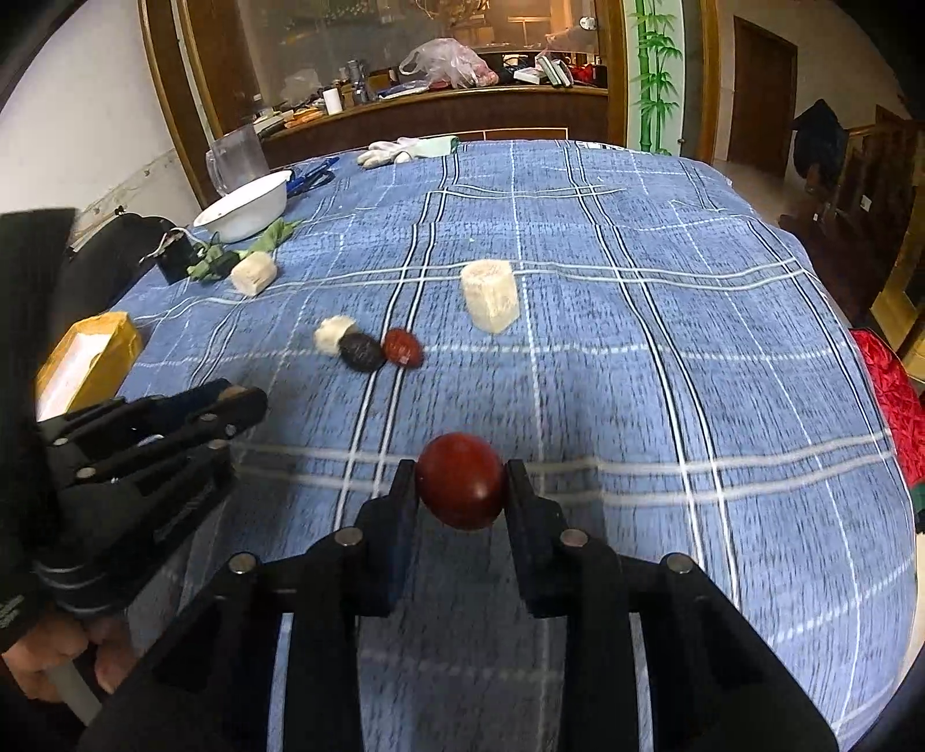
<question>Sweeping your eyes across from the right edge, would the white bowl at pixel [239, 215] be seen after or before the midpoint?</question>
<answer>After</answer>
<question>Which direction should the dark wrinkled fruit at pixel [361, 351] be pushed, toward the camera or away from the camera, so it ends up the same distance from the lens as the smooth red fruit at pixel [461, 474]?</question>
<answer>Toward the camera</answer>
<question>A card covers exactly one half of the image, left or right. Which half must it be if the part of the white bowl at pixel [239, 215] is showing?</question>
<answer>Right</answer>
